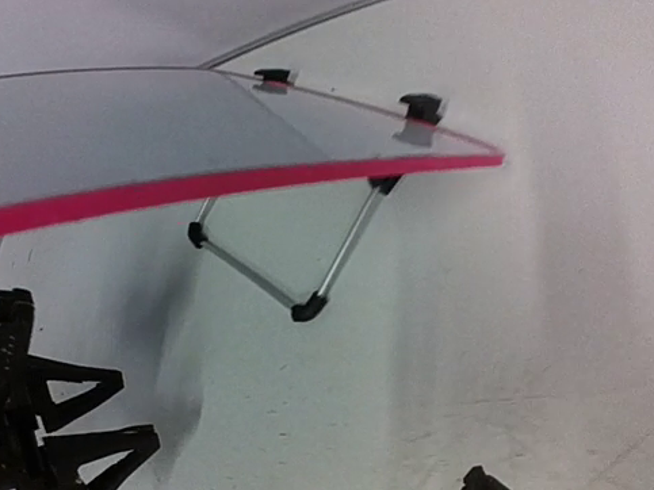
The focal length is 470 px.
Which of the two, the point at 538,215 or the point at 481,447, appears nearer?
the point at 481,447

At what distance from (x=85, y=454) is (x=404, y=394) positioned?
0.190 meters

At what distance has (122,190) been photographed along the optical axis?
10.4cm

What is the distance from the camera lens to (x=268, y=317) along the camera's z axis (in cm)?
32.4

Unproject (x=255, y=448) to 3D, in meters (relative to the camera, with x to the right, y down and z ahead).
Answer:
(-0.046, 0.135, 0.286)

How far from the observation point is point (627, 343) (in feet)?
0.673

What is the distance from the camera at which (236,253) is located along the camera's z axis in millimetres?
363

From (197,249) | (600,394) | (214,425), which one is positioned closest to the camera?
(600,394)

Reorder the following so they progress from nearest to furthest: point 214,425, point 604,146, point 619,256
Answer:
1. point 619,256
2. point 604,146
3. point 214,425

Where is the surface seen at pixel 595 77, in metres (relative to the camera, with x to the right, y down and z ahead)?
(0.183, -0.114, 0.269)

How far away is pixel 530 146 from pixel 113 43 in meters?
0.507

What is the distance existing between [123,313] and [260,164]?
33.7 centimetres

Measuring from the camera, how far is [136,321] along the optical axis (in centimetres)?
39.6

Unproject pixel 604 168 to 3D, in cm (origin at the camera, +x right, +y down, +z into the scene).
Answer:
(16.7, -4.8, 24.6)

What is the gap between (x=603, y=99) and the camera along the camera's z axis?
261mm

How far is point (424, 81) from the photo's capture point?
13.35 inches

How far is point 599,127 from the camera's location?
10.08 inches

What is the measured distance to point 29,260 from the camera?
1.895 feet

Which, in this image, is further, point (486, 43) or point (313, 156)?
point (486, 43)

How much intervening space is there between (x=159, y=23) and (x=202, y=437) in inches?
17.96

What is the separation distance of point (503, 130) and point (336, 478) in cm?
24.3

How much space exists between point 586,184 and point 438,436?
0.168 meters

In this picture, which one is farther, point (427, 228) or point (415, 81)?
point (415, 81)
